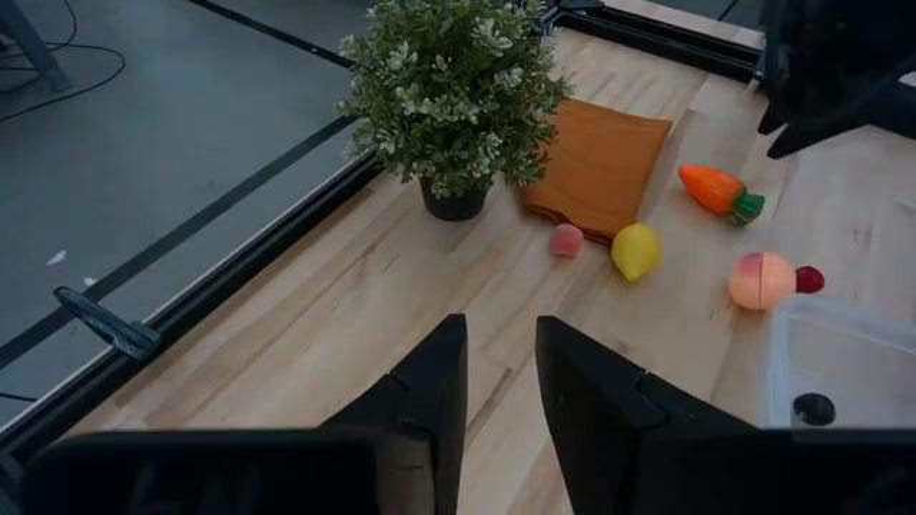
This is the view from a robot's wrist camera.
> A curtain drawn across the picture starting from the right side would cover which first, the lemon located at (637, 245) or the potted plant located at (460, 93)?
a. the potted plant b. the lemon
b. the lemon
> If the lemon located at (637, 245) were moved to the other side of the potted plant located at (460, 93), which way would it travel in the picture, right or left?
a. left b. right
a. left
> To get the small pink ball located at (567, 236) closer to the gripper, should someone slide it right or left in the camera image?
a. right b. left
b. left
